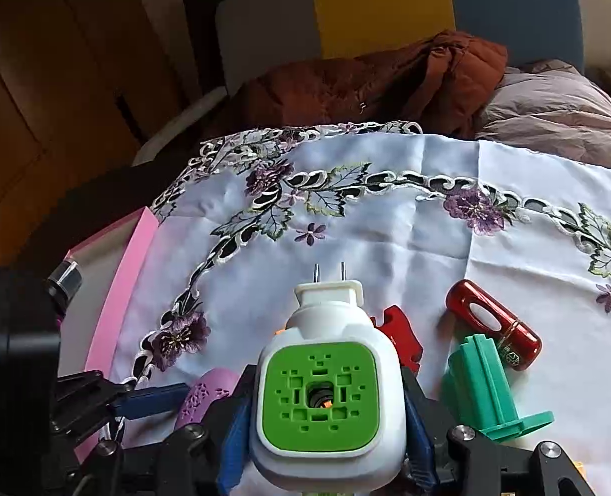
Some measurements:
### Determine whether point 206,128 is located at a distance greater than 2000 millimetres from the camera.
no

### What distance is point 172,334 from the camera at? No need to be exact. Write numbers in words.
two hundred twenty-nine millimetres

### Point 185,228 to point 422,64, how far? No need to be exact. Write numbers in words.
five hundred nine millimetres

### Camera-to-point 166,335 range? No need to be exact. Write numbers in words.
two hundred thirty millimetres

### Range to point 148,143? No need to be exact. Write numbers in words.
seven hundred fifty-six millimetres

### Say whether point 432,485 sits closer to the lens than point 422,64 does.
yes

### Where along the depth axis is point 185,228, counting from the camera? No need to be exact. Write numbers in words.
three hundred thirty-three millimetres

